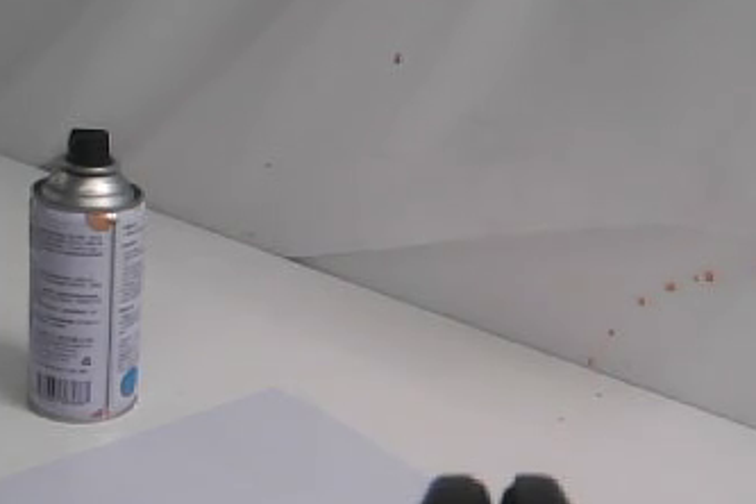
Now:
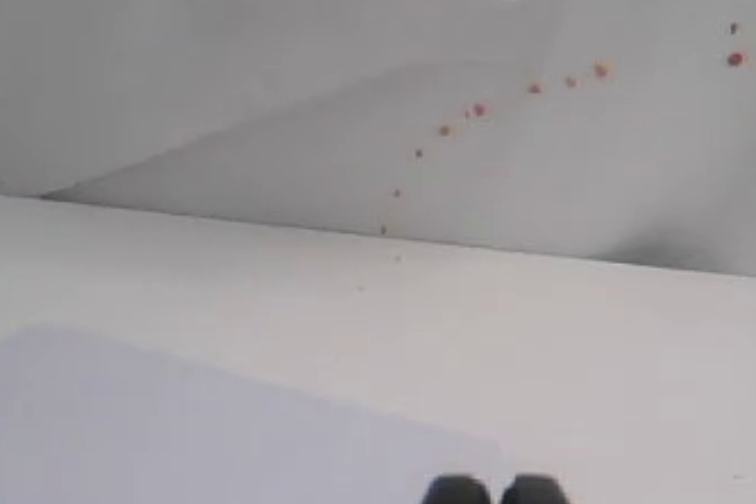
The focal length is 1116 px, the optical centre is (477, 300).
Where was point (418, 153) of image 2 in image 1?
[641, 301]
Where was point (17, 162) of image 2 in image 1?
[277, 224]
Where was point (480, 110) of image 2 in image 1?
[710, 276]
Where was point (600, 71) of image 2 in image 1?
out of view
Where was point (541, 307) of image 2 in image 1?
[730, 481]
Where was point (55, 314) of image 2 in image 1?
[289, 382]
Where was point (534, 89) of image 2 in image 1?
out of view
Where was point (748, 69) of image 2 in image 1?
out of view
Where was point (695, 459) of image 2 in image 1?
out of view
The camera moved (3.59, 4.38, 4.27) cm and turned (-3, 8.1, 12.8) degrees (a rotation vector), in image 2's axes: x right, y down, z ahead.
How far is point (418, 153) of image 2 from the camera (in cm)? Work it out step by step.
Match in image 1: (641, 301)
Lens distortion: small
With the camera's turn undone = (641, 301) rotated by (3, -8.1, -12.8) degrees = (473, 225)
Shift in y = 225 - 153 = 72 px
Pixels from centre = 225 - 300 = -75 px
Depth = (focal length × move down - pixels from centre × move ahead) / shift = (1116 × 4.38 - (-75) × 4.27) / 72 = (4888.08 - (-320.25)) / 72 = 5208.33 / 72 = 72.3 cm
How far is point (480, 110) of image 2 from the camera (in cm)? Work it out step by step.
Match in image 1: (710, 276)
Lens distortion: small
With the camera's turn undone = (710, 276) rotated by (3, -8.1, -12.8) degrees = (533, 186)
Shift in y = 186 - 110 = 76 px
Pixels from centre = 186 - 300 = -114 px
Depth = (focal length × move down - pixels from centre × move ahead) / shift = (1116 × 4.38 - (-114) × 4.27) / 76 = (4888.08 - (-486.78)) / 76 = 5374.86 / 76 = 70.7 cm
